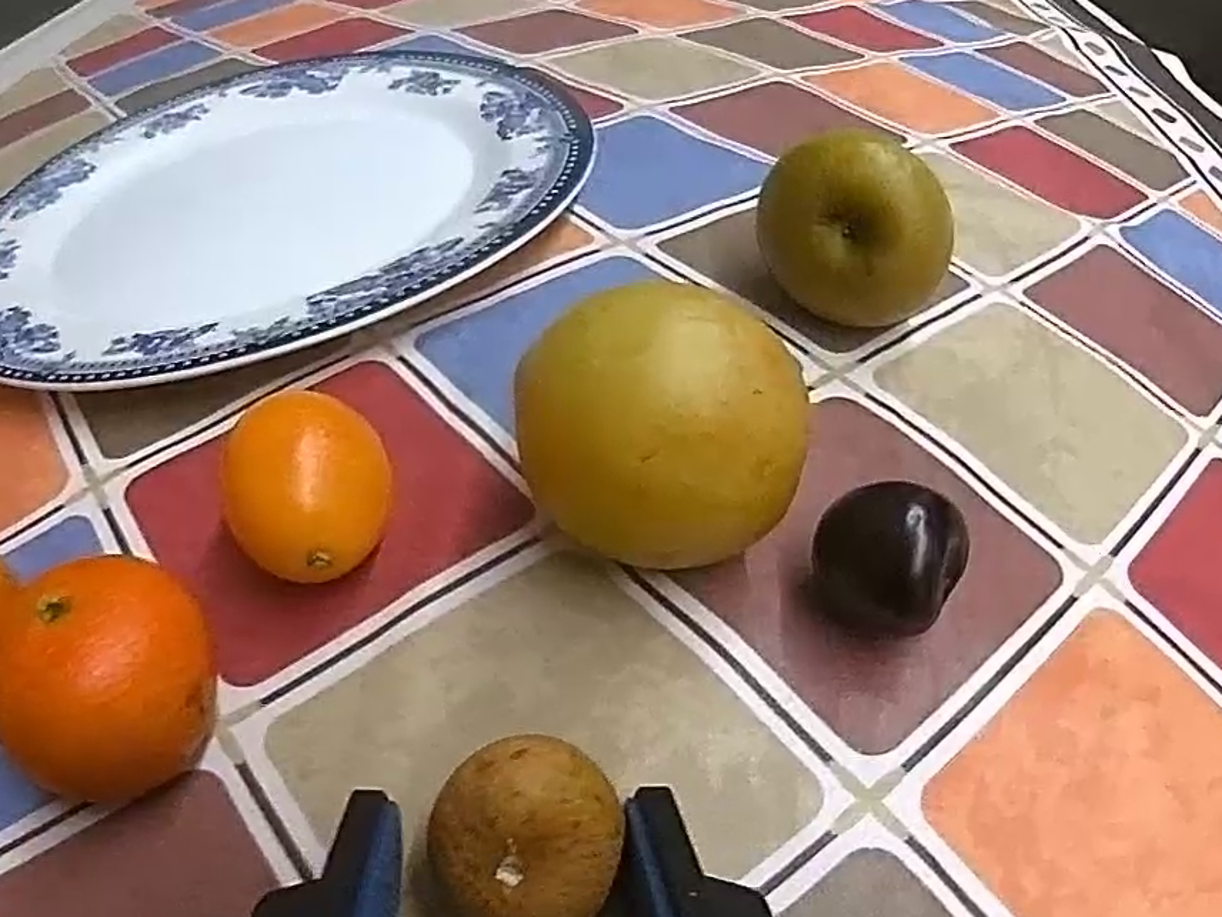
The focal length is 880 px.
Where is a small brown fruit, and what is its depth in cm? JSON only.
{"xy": [526, 837], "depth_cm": 10.8}
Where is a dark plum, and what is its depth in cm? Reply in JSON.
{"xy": [890, 552], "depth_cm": 13.3}
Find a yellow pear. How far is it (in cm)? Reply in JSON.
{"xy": [661, 423], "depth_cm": 13.0}
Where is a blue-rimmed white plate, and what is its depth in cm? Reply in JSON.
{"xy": [267, 223], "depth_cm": 25.0}
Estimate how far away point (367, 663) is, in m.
0.152
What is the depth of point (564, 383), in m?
0.136
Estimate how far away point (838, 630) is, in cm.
14.9
